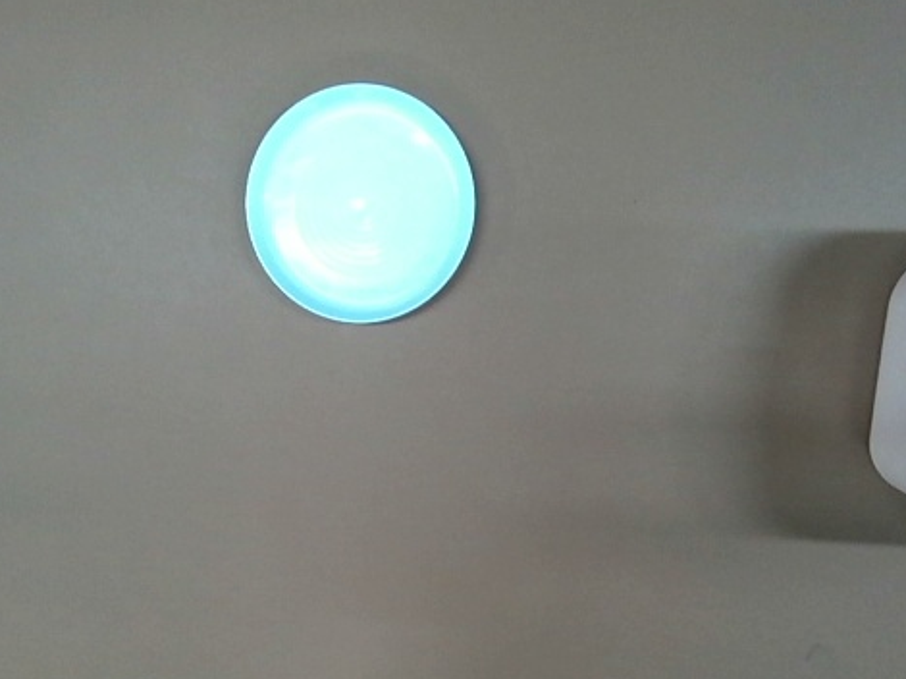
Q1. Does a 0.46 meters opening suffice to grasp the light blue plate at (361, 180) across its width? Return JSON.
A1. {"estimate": true}

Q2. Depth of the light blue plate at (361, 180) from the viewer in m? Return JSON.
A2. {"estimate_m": 0.603}

